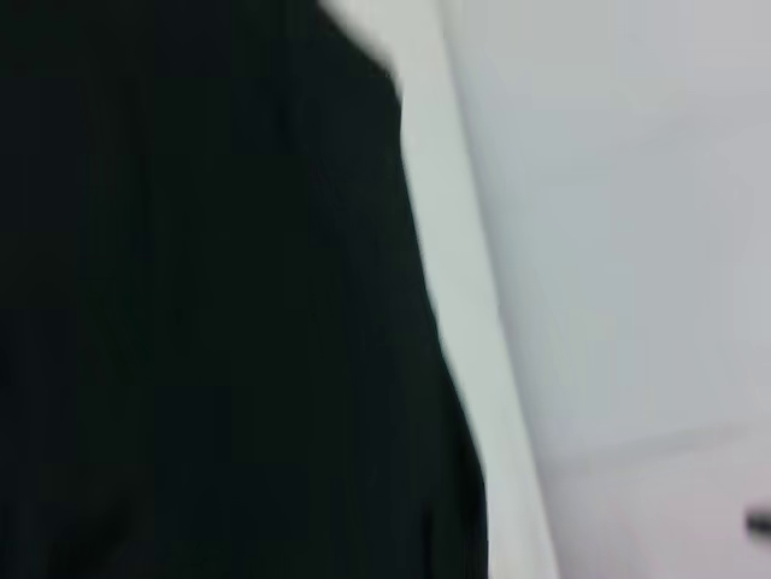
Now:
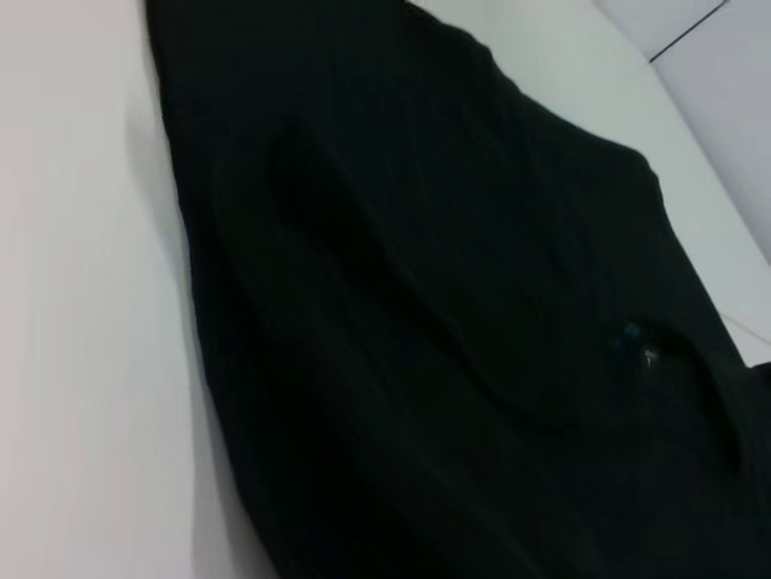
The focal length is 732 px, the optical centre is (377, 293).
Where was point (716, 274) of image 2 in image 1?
[425, 189]
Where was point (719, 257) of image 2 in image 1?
[433, 177]
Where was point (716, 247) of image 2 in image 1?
[433, 168]
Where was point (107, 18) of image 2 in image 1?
out of view
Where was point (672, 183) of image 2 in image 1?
[413, 102]
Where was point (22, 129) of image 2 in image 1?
out of view
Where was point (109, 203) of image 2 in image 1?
out of view
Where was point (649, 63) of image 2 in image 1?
out of view
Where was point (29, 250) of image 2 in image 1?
out of view
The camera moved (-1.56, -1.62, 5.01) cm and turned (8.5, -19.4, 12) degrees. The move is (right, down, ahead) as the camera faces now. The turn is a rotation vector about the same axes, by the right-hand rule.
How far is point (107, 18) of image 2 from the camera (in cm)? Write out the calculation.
In image 1: out of view, so can't triangulate
Estimated depth ≈ 25.4 cm
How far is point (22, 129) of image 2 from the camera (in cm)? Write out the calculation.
In image 1: out of view, so can't triangulate
Estimated depth ≈ 20.1 cm
